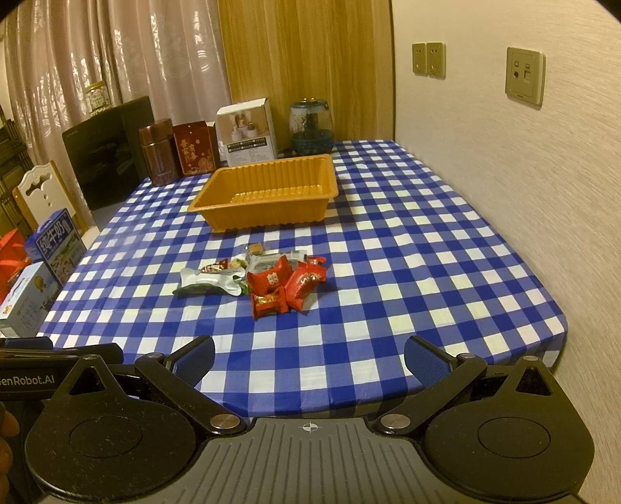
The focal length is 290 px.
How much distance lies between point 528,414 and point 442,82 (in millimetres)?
703

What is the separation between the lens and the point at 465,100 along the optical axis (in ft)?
1.50

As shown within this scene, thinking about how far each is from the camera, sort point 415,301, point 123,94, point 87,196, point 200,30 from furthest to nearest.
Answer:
point 123,94
point 200,30
point 87,196
point 415,301

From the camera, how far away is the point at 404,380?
27.7cm

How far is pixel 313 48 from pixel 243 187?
48.8 centimetres

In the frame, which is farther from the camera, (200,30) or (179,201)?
(200,30)

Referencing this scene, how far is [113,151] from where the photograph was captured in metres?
0.84

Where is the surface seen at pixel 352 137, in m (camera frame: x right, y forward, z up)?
(0.139, 0.886, 0.433)

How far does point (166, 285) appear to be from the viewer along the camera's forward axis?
0.44 m

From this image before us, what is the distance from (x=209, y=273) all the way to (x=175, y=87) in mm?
1578

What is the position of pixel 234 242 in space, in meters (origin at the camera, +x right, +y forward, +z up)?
(-0.138, 0.516, 0.047)

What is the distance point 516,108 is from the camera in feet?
1.06

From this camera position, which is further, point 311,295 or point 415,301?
point 311,295

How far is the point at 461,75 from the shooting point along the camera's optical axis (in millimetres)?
438

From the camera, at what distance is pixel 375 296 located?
0.38 metres

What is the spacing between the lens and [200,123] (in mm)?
698

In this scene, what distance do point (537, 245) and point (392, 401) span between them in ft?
1.10

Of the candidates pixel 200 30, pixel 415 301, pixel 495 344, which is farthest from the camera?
pixel 200 30

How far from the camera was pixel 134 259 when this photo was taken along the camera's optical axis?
1.648 ft

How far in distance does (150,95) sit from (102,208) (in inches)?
35.49

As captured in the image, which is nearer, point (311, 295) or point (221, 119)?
point (311, 295)

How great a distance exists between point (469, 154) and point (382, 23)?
0.54 meters

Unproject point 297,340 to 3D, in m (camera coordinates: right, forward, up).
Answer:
(-0.015, 0.334, -0.086)
